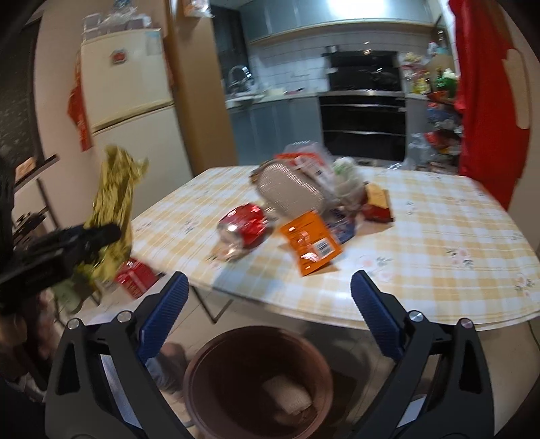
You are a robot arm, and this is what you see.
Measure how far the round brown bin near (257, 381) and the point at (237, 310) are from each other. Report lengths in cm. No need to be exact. 43 cm
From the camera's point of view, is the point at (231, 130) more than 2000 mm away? nope
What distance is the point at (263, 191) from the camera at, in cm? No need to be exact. 44 cm
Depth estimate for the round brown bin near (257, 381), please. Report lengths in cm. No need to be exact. 41 cm
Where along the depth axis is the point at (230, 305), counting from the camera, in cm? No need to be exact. 85 cm
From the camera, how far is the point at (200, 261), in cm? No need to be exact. 39 cm
